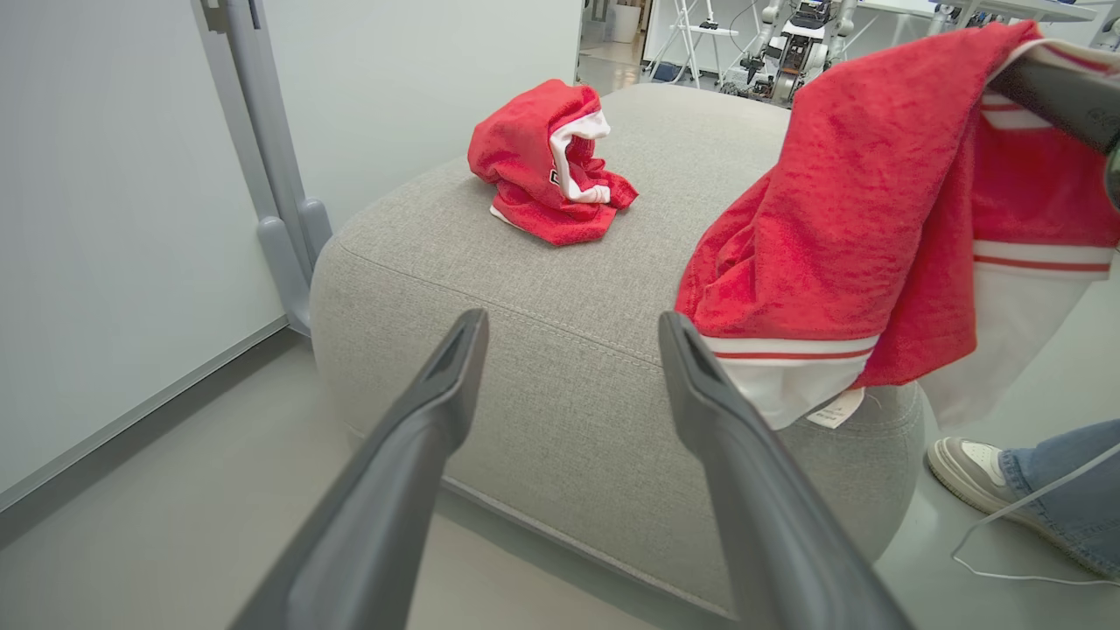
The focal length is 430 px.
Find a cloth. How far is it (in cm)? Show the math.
Location: (562, 198)
Endpoints: (519, 96), (578, 242)
Size in pixels = √((578 - 519)² + (242 - 96)²) = 157 px
Physical size ≈ 14.1 cm
Depth = focal length · physical size / size in pixels = 430 · 14.1 / 157 = 38.6 cm
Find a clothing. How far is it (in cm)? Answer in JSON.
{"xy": [1028, 471], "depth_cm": 54.1}
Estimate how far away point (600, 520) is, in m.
0.371
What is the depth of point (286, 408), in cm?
64.9
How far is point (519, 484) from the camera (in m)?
0.398
